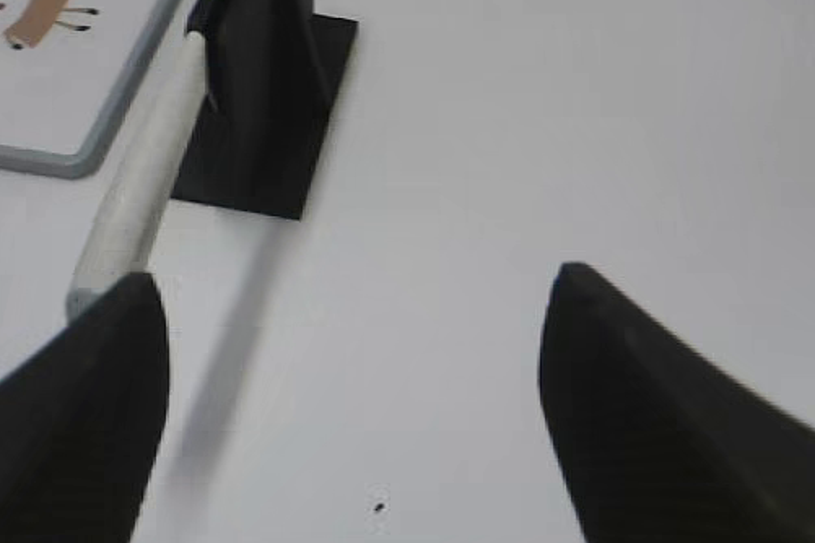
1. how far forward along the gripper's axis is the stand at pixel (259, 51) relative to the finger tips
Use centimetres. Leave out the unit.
27.2
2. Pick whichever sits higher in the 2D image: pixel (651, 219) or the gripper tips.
pixel (651, 219)
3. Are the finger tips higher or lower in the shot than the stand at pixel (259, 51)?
lower
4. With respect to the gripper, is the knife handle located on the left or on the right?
left
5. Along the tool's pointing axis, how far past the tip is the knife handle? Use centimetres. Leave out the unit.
14.5
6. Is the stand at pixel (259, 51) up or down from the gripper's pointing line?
down
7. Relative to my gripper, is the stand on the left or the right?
left
